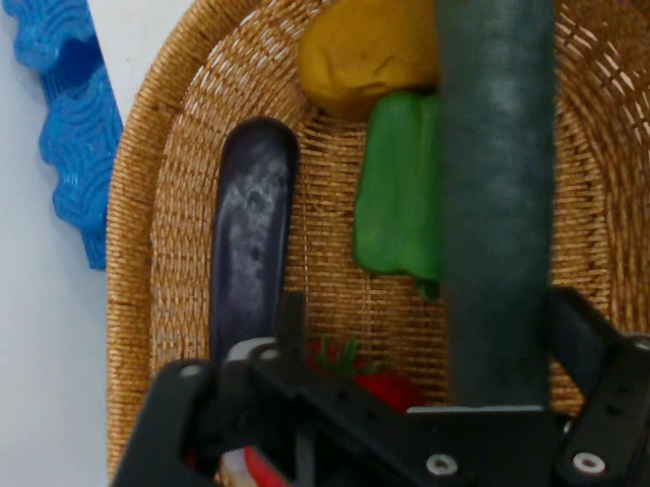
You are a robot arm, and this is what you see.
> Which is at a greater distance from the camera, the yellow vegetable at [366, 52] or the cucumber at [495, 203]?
The yellow vegetable
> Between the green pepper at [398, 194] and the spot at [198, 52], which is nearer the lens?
The green pepper at [398, 194]
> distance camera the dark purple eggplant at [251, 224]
28.5 cm
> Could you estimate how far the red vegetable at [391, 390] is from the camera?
27.5 cm
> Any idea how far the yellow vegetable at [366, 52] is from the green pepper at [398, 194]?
6.1 cm
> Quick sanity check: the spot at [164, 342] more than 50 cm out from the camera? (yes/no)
No
